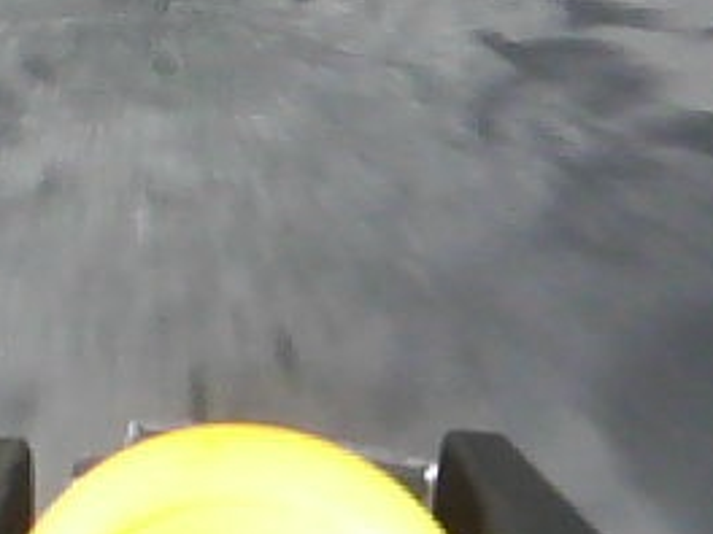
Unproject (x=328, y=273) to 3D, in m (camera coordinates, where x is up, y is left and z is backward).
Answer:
(-0.001, 0.006, -0.298)

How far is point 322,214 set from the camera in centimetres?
30.5

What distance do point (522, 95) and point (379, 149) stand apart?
38 millimetres

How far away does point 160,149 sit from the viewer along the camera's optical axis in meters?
0.310

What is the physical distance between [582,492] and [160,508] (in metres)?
0.193

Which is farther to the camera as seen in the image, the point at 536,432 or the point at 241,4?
the point at 241,4

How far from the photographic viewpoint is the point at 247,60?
12.70 inches

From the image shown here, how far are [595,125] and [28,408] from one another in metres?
0.146

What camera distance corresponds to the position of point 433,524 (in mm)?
108

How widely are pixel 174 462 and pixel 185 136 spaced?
217 millimetres

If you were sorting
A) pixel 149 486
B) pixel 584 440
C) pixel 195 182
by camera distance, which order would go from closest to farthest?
pixel 149 486, pixel 584 440, pixel 195 182

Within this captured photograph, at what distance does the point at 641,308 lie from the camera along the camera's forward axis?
299 mm

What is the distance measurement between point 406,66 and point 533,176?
42 millimetres

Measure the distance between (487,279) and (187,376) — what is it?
0.069 metres

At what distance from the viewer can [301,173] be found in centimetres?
30.9

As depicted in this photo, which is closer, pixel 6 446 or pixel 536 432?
pixel 6 446

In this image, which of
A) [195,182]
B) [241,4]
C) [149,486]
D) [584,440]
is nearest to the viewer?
[149,486]

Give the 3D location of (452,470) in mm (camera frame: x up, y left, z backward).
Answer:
(-17, -8, -113)

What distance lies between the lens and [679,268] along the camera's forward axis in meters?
0.304

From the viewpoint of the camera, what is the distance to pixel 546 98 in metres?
0.323

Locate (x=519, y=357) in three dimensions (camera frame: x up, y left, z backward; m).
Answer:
(-0.019, -0.034, -0.292)

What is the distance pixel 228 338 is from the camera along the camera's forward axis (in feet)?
0.950

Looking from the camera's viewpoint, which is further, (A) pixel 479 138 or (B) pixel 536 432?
(A) pixel 479 138
